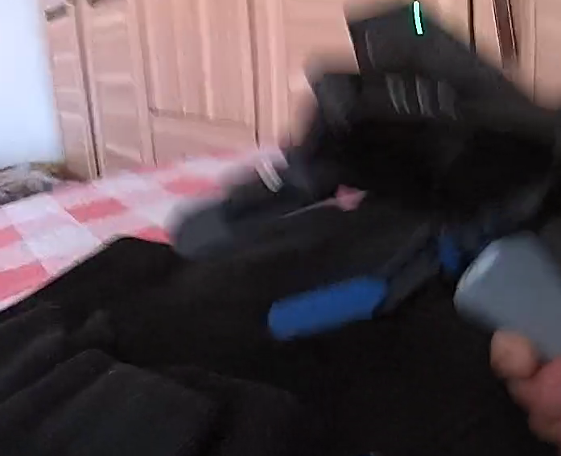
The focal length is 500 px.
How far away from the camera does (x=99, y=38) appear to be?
1.249m

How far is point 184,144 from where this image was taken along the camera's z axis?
1071 millimetres

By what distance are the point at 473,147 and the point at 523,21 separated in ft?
1.510

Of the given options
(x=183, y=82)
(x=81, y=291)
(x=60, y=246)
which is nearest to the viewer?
(x=81, y=291)

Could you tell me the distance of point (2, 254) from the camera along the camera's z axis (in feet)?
1.275

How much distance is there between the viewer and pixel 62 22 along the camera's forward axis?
1.421 meters

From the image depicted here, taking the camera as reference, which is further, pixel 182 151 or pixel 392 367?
pixel 182 151

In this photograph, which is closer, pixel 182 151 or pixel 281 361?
pixel 281 361

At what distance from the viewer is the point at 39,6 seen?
1544 mm

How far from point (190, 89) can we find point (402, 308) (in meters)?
0.876

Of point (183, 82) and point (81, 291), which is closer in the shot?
point (81, 291)

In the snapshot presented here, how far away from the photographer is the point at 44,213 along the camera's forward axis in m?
0.481

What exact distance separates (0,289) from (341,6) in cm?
58.0

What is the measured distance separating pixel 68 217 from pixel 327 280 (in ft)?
0.954

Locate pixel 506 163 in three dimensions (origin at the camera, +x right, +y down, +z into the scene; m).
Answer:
(0.072, -0.023, 0.146)

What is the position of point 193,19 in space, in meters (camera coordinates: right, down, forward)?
(-0.150, -0.419, 0.921)

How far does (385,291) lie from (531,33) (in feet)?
1.415

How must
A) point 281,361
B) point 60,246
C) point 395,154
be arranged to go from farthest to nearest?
point 60,246 → point 281,361 → point 395,154

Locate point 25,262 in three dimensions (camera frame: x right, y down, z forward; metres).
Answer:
(-0.210, 0.023, 0.375)

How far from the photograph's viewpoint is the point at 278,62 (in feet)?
2.597

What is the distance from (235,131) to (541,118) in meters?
0.810

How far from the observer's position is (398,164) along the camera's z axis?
0.143 m

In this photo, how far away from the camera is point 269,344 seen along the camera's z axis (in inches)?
9.65
